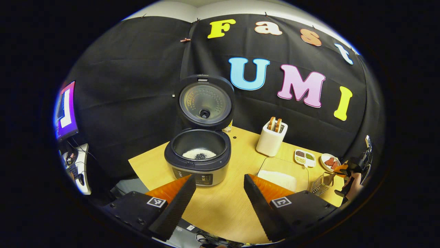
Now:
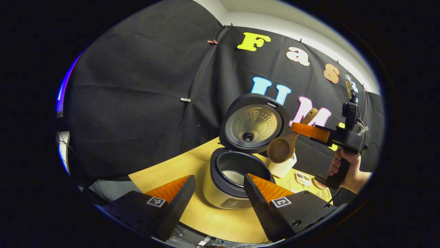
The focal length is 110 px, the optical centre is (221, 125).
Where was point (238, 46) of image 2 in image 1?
[208, 36]
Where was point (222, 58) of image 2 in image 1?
[198, 50]
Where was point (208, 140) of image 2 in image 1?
hidden
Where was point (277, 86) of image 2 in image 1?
[254, 60]
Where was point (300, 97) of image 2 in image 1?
[282, 66]
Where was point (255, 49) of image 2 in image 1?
[223, 34]
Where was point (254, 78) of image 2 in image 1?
[230, 60]
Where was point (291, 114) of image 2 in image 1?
[277, 84]
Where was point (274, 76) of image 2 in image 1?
[248, 53]
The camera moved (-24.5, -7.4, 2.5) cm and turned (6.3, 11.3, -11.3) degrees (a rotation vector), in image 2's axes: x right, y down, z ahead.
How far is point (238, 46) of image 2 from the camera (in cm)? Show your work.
Same point in image 1: (208, 36)
Lens distortion: too large to triangulate
Depth by eye ≈ 79.2 cm
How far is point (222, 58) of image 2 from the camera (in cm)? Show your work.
Same point in image 1: (198, 50)
Lens distortion: too large to triangulate
Depth by eye ≈ 83.6 cm
